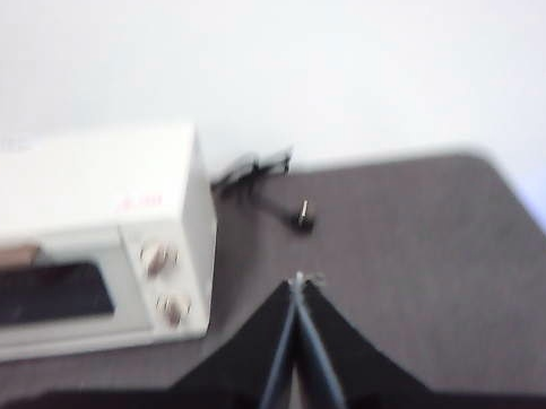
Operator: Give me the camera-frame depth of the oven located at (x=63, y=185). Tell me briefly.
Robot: 58.0 centimetres or so.
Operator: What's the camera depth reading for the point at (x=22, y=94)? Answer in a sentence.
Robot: I'd estimate 81.0 centimetres.
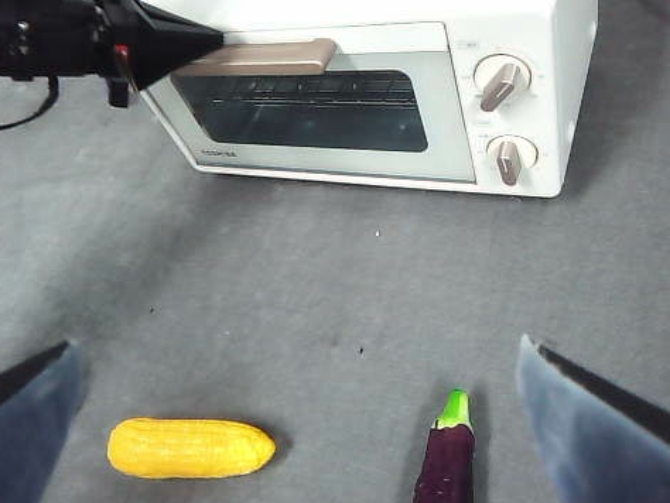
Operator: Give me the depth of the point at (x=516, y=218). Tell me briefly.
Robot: 54.1 centimetres or so.
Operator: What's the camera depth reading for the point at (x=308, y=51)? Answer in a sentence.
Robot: I'd estimate 44.1 centimetres.
